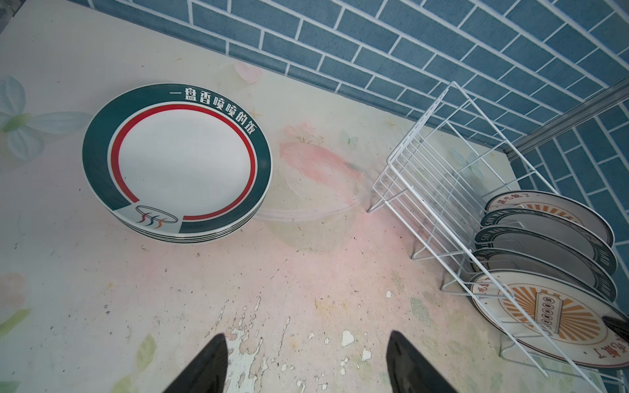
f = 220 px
Prompt: Quick one: pixel (x=135, y=254) or the sunburst plate at (x=551, y=316), which is farther out from the camera?
Response: The sunburst plate at (x=551, y=316) is the more distant one.

Prompt: I need the actual distance from pixel (x=325, y=146) to pixel (x=112, y=213), not the on-screen one. Answer in centimetres.
Response: Roughly 33.1 cm.

Prompt: Based on this photo, what's the distance between the sunburst plate at (x=551, y=316) and pixel (x=156, y=34) (centimetres)?
Response: Somewhere around 75.1 cm.

